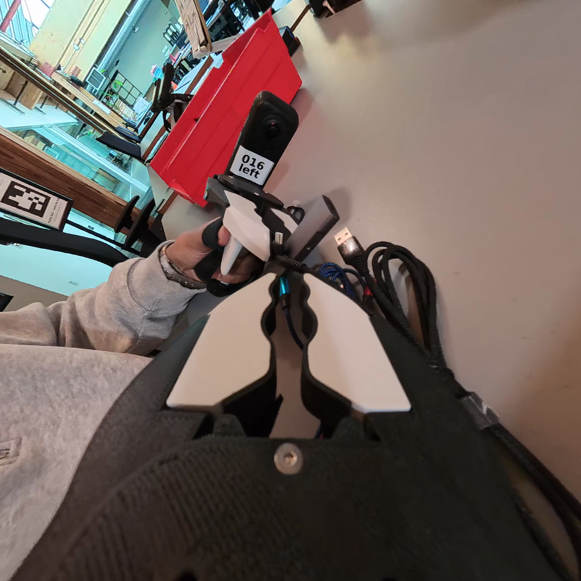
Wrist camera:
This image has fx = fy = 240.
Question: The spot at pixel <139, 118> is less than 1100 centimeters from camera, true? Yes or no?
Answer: Yes.

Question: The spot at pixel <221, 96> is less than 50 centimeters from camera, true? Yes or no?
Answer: Yes.

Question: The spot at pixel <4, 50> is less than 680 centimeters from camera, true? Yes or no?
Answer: Yes.

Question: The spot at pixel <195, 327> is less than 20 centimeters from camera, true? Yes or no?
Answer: Yes.

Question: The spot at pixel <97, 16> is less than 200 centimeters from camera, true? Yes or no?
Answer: No.

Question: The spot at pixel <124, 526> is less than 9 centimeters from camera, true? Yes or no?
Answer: Yes.

